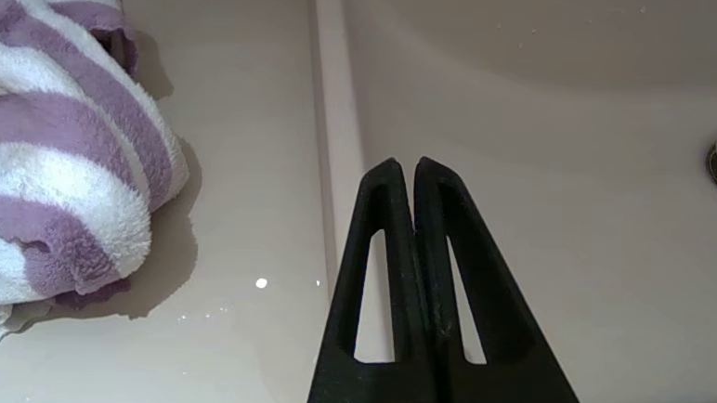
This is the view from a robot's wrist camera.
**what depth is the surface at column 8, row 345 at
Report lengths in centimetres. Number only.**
27.0

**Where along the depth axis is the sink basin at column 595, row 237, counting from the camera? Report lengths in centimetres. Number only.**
35.9

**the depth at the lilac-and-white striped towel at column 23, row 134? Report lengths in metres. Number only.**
0.257

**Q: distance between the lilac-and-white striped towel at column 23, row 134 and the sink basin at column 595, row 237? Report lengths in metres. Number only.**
0.306

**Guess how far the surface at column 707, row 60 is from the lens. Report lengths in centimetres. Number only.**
45.2

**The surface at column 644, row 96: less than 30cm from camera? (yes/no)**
No.

